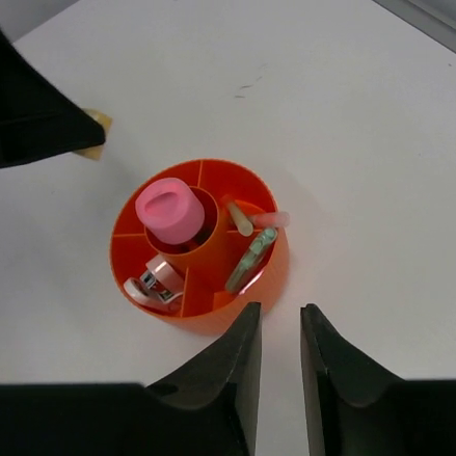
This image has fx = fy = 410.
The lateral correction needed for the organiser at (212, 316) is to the left.
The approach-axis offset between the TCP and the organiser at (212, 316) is 3.6 in.
